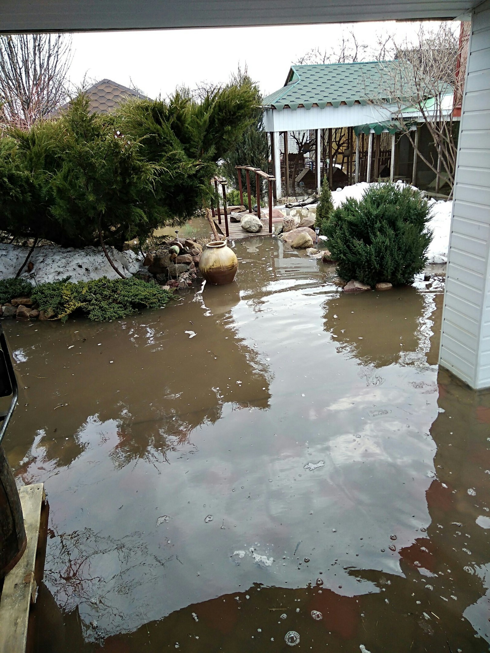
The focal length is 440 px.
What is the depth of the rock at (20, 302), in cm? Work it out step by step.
Edges: (11, 300), (33, 302)
Real size ≈ 37.3 cm
Size in the image = √((33 − 11)² + (302 − 300)²) = 22 px
Distance from the camera = focal length × real size / size in the image = 440 × 37.3 / 22 = 746.0 cm
